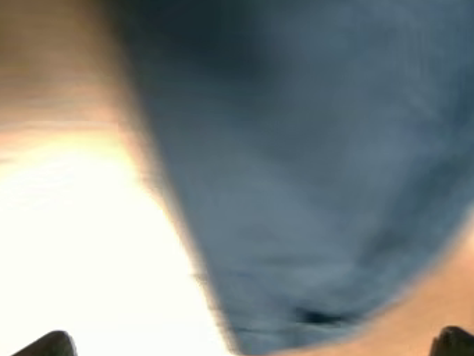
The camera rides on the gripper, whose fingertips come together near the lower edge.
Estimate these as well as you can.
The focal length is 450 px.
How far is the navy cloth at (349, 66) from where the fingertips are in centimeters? Around 15.9 centimeters to the navy cloth.
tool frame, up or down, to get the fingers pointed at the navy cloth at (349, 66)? Move up.
